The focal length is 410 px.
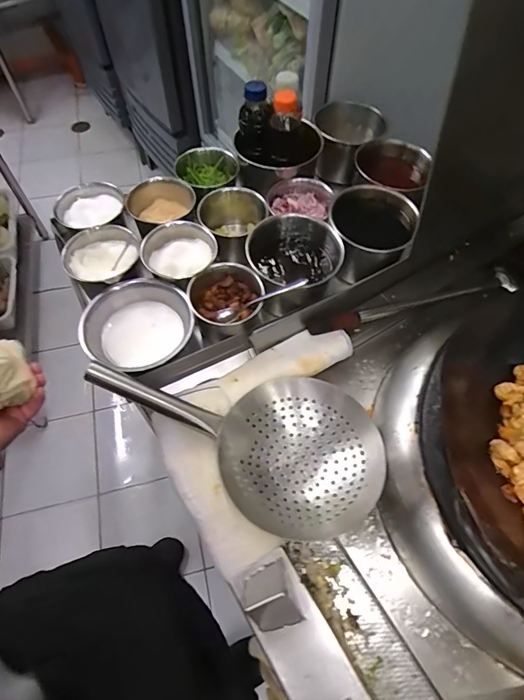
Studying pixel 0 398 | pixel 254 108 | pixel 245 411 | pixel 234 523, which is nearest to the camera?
pixel 0 398

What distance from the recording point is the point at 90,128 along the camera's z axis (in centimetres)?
196.3

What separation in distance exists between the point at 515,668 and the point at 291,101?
0.892 m

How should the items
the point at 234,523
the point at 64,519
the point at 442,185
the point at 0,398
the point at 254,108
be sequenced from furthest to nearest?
the point at 64,519 > the point at 442,185 > the point at 254,108 > the point at 234,523 > the point at 0,398

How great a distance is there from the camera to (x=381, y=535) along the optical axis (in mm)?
602

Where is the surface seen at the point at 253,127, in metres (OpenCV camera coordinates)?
(-0.016, -0.395, 0.725)

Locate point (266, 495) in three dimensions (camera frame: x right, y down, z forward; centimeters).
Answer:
(0.6, 20.9, 58.7)

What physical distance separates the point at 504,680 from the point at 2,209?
1.833 metres

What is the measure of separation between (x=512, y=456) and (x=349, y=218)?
1.563 ft

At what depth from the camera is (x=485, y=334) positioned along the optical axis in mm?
585

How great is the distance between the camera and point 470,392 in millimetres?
575

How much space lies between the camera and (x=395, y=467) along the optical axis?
0.568m

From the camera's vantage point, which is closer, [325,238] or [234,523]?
[234,523]

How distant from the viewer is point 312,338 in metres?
0.684

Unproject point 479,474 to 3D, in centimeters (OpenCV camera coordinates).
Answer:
(29.5, 16.9, 55.5)

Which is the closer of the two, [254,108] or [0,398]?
[0,398]

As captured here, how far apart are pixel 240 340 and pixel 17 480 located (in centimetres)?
107.3

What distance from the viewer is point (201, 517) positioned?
0.554m

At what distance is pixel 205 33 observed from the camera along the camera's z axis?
1078 mm

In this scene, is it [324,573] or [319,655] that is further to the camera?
[324,573]

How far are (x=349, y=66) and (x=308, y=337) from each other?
0.593 m

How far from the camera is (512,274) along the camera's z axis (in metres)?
0.765

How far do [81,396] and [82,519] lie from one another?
0.400m
